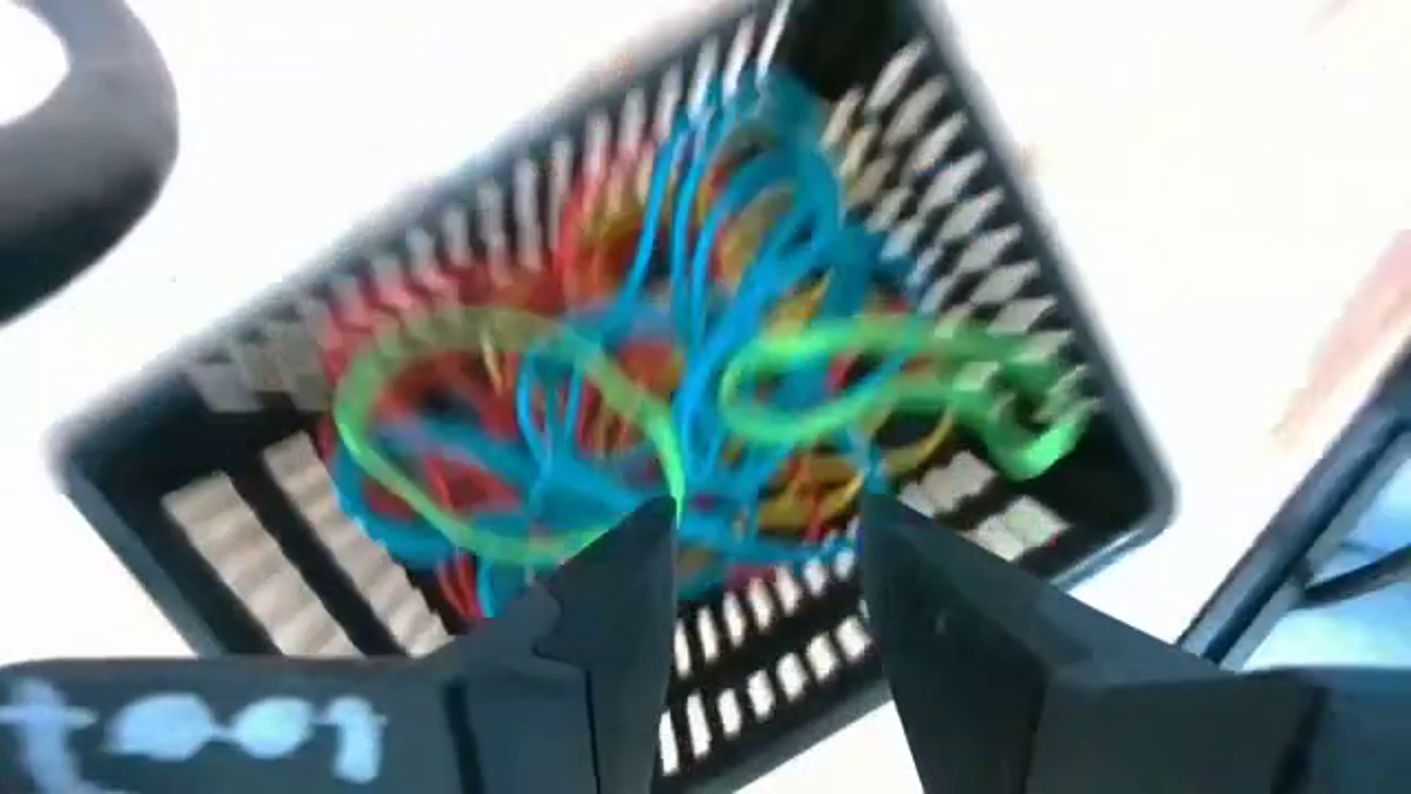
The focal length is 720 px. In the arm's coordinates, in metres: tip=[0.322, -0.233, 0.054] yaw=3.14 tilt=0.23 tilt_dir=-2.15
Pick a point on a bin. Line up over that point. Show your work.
Bin: at (662, 417)
Spot straight below the gripper: (734, 466)
Offset right in the image ≈ -0.014 m
Offset up in the image ≈ 0.011 m
Image right, in the arm's axes = (cos(yaw), sin(yaw)) = (cos(3.14), sin(3.14)) = (-1.000, 0.002)
Image up, in the arm's axes = (-sin(yaw), cos(yaw)) = (-0.002, -1.000)
Move = offset right * image right + offset up * image up = -0.014 * (-1.000, 0.002) + 0.011 * (-0.002, -1.000) = (0.014, -0.011) m
Target = tip + move = (0.322, -0.233) + (0.014, -0.011) = (0.336, -0.244) m
Distance to move = sqrt(0.014^2 + (-0.011)^2) = 0.018 m
Lined up already (within 0.02 m)? 0.018 < 0.02, so yes
